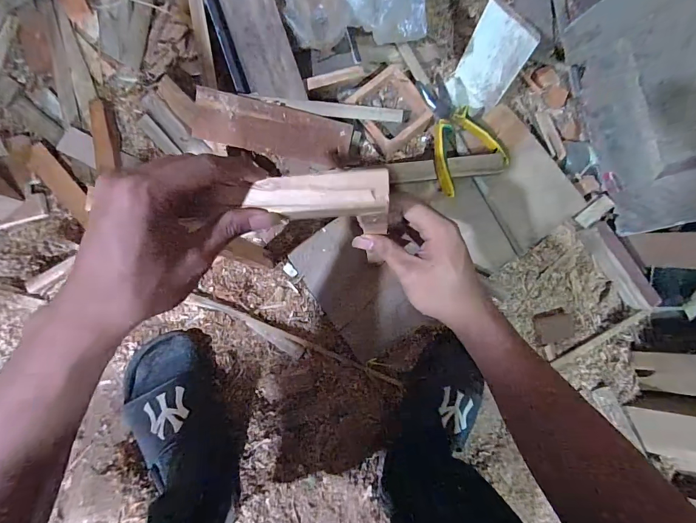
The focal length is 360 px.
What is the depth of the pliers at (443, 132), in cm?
50.7
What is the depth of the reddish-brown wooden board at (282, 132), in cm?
47.6
